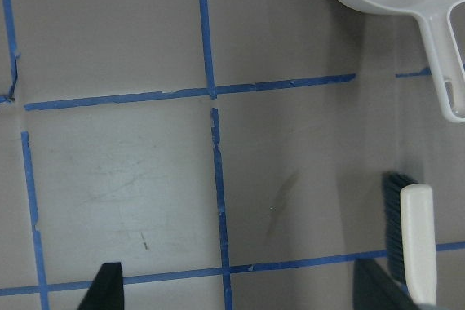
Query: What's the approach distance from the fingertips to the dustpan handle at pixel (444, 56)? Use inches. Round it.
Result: 11
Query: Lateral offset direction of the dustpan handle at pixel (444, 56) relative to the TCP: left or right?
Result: right
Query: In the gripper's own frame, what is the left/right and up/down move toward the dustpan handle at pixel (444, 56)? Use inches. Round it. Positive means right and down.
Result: (10, -4)
